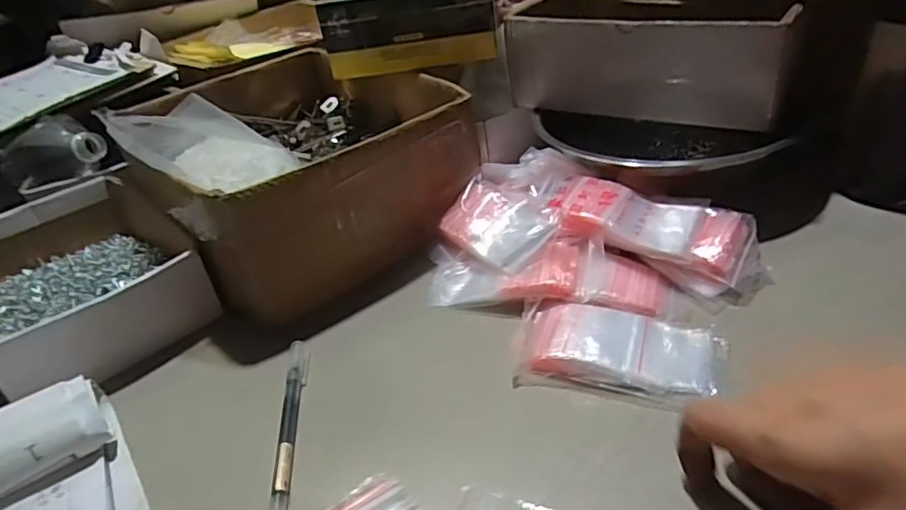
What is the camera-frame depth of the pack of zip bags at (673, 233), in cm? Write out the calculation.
Opposite edges: (560, 220), (766, 270)
Actual size across the line of sight ≈ 16.8 cm
Size in pixels = sqrt((766 - 560)^2 + (270 - 220)^2) = 212 px
Focal length ≈ 590 px
Distance = focal length * actual size / size in pixels = 590 * 16.8 / 212 = 46.8 cm
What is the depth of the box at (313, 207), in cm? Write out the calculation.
Opposite edges: (155, 203), (470, 94)
Actual size across the line of sight ≈ 34.1 cm
Size in pixels = sqrt((470 - 155)^2 + (203 - 94)^2) = 333 px
Distance = focal length * actual size / size in pixels = 590 * 34.1 / 333 = 60.4 cm
